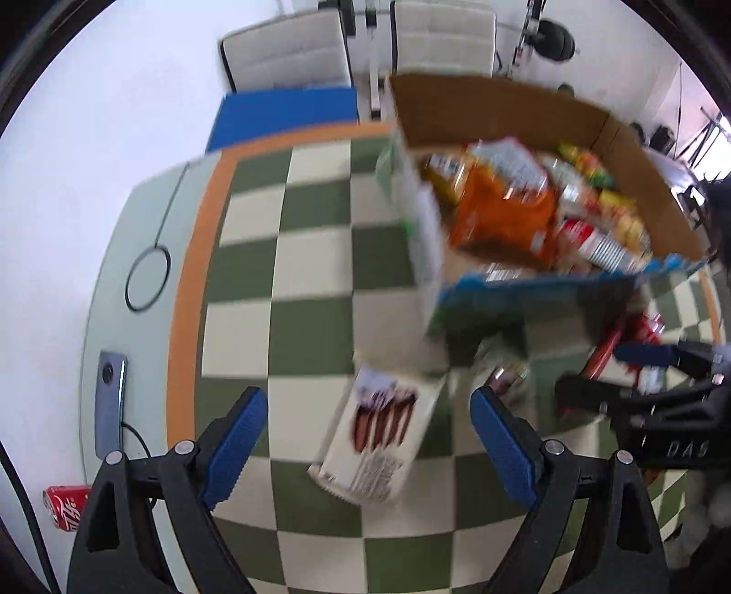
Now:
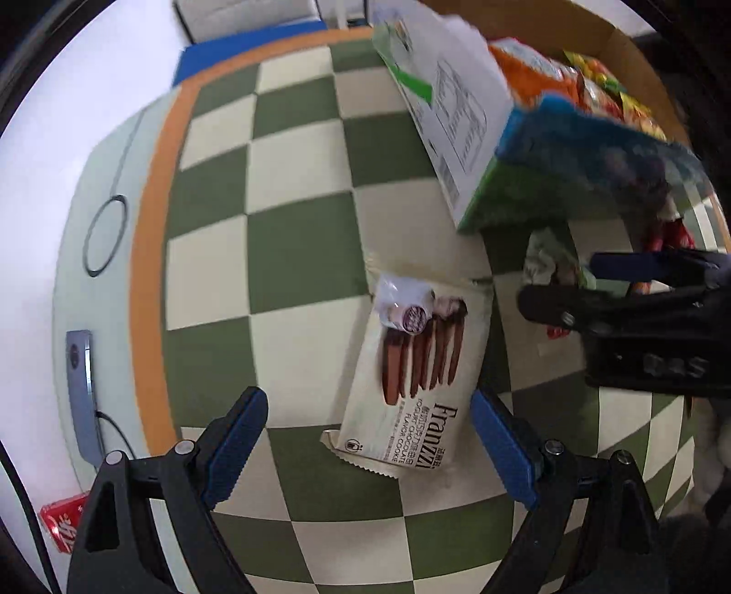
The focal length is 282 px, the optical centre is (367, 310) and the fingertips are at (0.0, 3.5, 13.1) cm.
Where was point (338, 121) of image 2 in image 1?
[349, 228]
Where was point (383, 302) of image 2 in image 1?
[359, 386]
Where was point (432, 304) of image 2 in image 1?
[393, 391]
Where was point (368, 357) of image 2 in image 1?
[346, 419]
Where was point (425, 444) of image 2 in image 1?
[378, 483]
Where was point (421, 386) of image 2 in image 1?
[380, 443]
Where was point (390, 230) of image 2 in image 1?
[376, 329]
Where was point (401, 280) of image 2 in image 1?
[374, 372]
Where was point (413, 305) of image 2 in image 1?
[379, 391]
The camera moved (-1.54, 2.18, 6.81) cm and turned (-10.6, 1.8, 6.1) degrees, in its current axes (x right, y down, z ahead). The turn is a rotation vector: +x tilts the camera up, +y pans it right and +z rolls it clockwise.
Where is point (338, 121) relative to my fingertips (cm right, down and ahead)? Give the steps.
Match in image 1: (349, 228)
Lens distortion: too large to triangulate
Estimated depth ≈ 18.8 cm
Right of the camera ≈ -2.3 cm
Down from the camera ≈ -15.1 cm
Offset = (right, down, depth) − fingertips = (-2.3, -15.1, 18.8) − (0.0, 3.5, 13.1) = (-2.3, -18.6, 5.7) cm
Between the fingers? no
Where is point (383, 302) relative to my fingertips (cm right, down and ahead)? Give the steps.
Match in image 1: (359, 386)
Lens distortion: too large to triangulate
Estimated depth ≈ 13.8 cm
Right of the camera = (x − centre x) × depth / focal length = (383 − 367) × 13.8 / 282 = 0.8 cm
Down from the camera = (y − centre y) × depth / focal length = (302 − 310) × 13.8 / 282 = -0.4 cm
Offset = (right, down, depth) − fingertips = (0.8, -0.4, 13.8) − (0.0, 3.5, 13.1) = (0.8, -3.9, 0.7) cm
Between the fingers? no
